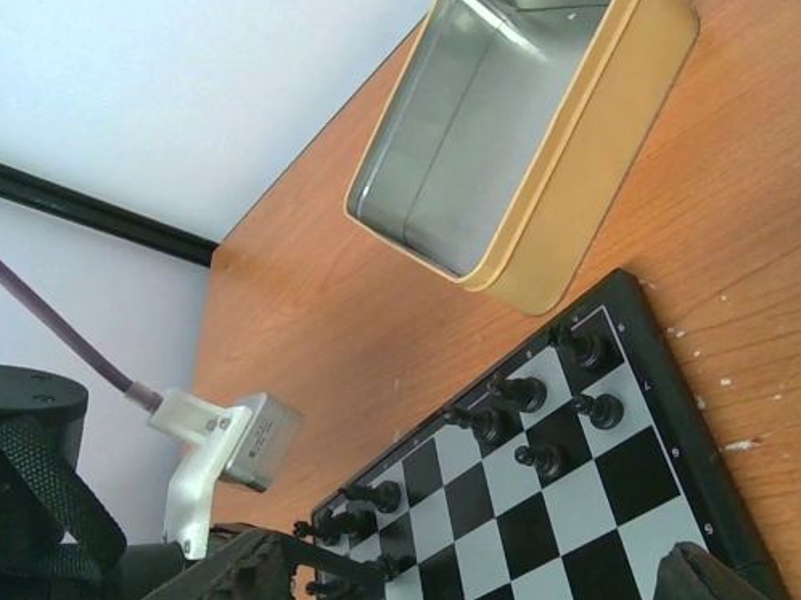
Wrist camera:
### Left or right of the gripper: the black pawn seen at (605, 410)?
Right.

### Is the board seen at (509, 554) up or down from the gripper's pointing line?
Down.

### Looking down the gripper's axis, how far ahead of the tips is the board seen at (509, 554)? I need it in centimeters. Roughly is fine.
15 centimeters.

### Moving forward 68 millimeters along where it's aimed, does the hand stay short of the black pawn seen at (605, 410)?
Yes.

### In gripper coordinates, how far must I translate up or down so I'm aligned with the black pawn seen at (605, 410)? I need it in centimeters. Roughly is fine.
7 centimeters down.

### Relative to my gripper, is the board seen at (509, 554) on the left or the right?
Right.

